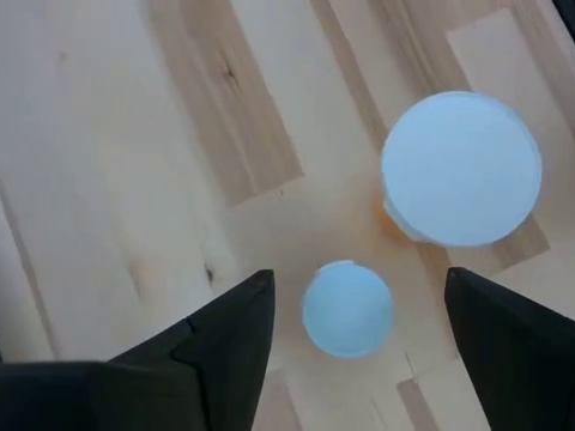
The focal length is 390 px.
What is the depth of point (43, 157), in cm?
18.0
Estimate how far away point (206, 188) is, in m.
0.177
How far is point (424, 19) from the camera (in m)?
0.183
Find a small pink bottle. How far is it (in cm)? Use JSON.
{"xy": [347, 310], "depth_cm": 11.0}
